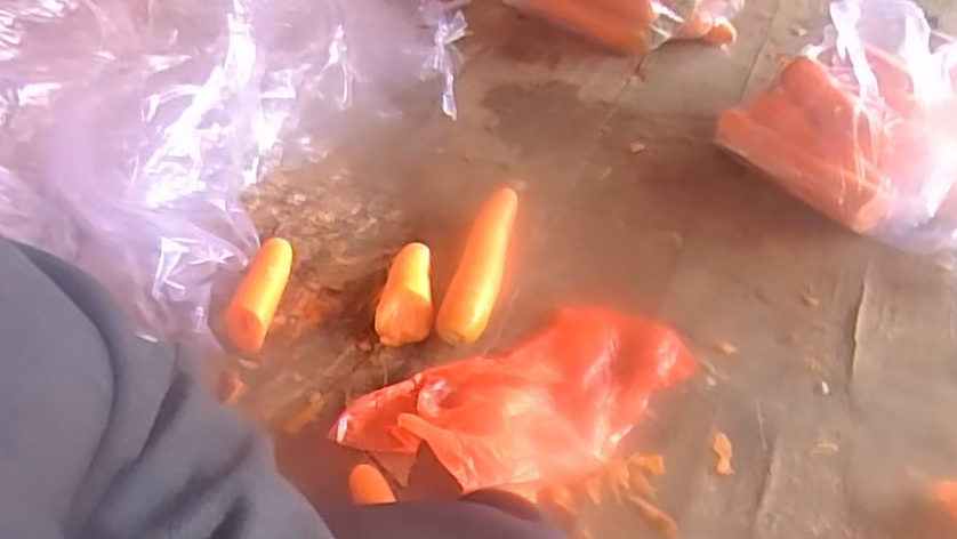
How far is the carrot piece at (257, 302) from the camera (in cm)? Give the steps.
Edge pixels: (280, 237), (236, 346)
True size ≈ 10.7 cm
Size in the image = sqrt((280 - 236)^2 + (346 - 237)^2) = 118 px
Focal length ≈ 750 px
Depth = focal length * true size / size in the image = 750 * 10.7 / 118 = 68.0 cm
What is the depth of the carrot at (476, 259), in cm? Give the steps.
Edge pixels: (513, 189), (452, 344)
True size ≈ 15.4 cm
Size in the image = sqrt((513 - 452)^2 + (344 - 189)^2) = 167 px
Depth = focal length * true size / size in the image = 750 * 15.4 / 167 = 69.2 cm
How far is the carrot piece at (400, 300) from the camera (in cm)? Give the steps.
Edge pixels: (408, 244), (407, 343)
True size ≈ 8.8 cm
Size in the image = sqrt((408 - 407)^2 + (343 - 244)^2) = 99 px
Depth = focal length * true size / size in the image = 750 * 8.8 / 99 = 66.7 cm
